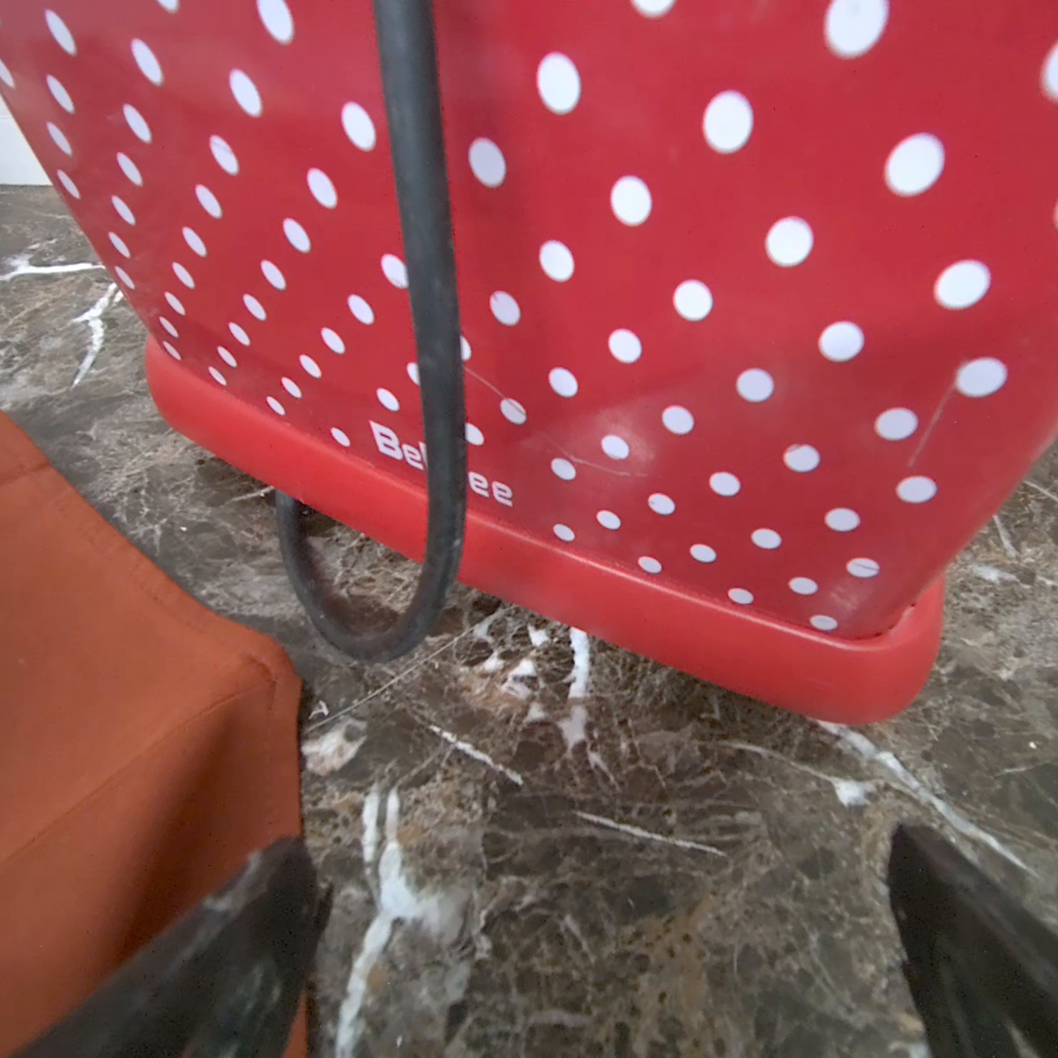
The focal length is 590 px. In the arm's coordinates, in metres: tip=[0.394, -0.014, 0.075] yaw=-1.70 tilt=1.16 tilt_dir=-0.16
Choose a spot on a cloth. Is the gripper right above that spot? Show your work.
Cloth: pixel (33, 765)
Spot straight below the gripper: (587, 931)
Error right in the image: about -0.124 m
Error up in the image: about 0.023 m
Image right, in the arm's axes = (cos(yaw), sin(yaw)) = (cos(-1.70), sin(-1.70)) = (-0.129, -0.992)
Image up, in the arm's axes = (-sin(yaw), cos(yaw)) = (0.992, -0.129)
Move = error right * image right + error up * image up = -0.124 * (-0.129, -0.992) + 0.023 * (0.992, -0.129) = (0.039, 0.120) m
New position = tip + move = (0.394, -0.014) + (0.039, 0.120) = (0.433, 0.106) m
Distance to move = sqrt(0.039^2 + 0.120^2) = 0.126 m
Lined up (within 0.02 m)? 0.126 >= 0.02, so no
